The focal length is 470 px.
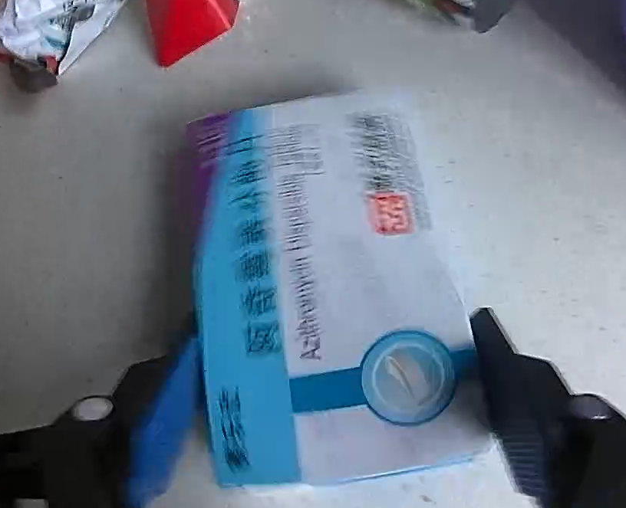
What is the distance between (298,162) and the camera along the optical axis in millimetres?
123

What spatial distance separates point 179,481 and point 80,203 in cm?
10.0

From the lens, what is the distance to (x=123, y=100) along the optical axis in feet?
0.555

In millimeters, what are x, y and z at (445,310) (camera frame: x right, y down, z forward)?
(30, 14, 106)

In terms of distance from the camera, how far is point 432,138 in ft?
0.488

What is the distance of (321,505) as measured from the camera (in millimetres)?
114

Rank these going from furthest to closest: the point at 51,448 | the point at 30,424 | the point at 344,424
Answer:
the point at 30,424, the point at 344,424, the point at 51,448

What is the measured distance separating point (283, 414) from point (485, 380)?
1.78 inches

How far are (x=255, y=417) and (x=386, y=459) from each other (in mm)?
30

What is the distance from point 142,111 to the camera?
6.53 inches

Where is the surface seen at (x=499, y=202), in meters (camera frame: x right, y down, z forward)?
(0.058, -0.015, 0.139)

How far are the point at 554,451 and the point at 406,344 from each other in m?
0.043

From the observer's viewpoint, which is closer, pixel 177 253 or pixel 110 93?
pixel 177 253

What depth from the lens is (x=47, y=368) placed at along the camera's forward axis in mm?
134

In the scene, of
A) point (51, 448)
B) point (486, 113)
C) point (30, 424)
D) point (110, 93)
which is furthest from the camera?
point (110, 93)

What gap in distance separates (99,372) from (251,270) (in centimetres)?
6.4

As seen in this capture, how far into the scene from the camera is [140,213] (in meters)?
0.150

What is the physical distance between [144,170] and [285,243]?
0.235ft

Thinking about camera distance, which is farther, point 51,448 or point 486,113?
point 486,113

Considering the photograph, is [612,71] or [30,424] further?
[612,71]

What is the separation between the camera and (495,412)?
0.094 m

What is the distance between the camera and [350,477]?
9.5 cm

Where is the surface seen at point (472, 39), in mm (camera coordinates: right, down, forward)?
(62, -83, 163)
